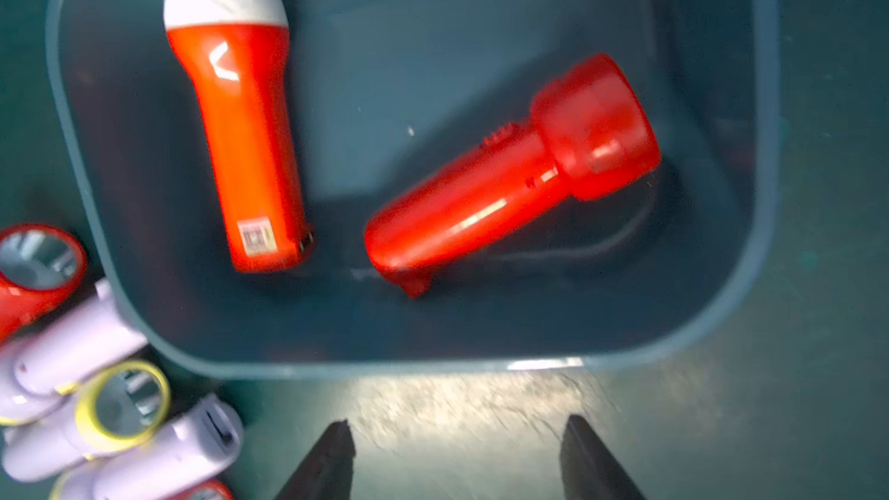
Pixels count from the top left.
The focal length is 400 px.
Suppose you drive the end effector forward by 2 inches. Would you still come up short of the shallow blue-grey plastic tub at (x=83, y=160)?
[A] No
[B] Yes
[B] Yes
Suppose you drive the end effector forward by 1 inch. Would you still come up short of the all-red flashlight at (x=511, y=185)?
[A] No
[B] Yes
[B] Yes
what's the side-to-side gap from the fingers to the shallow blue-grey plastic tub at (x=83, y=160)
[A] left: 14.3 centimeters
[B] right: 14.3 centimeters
[A] left: 14.3 centimeters
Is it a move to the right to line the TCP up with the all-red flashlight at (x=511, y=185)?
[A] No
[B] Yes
[B] Yes
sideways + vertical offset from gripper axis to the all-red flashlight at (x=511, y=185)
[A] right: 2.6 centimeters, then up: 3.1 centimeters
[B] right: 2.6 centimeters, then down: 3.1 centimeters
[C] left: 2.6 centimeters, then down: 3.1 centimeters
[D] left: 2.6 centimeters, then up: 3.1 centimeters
[A] right: 2.6 centimeters, then up: 3.1 centimeters
